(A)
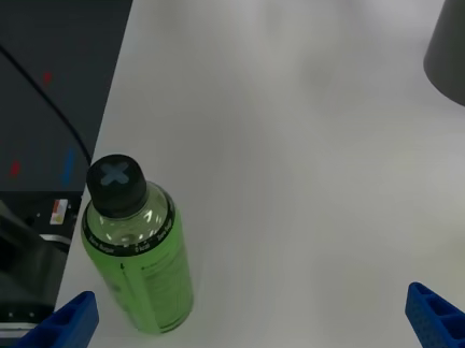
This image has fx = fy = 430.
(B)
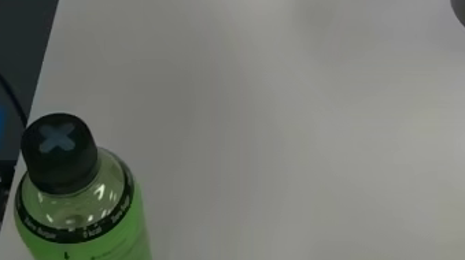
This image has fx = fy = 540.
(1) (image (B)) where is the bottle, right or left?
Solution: Left
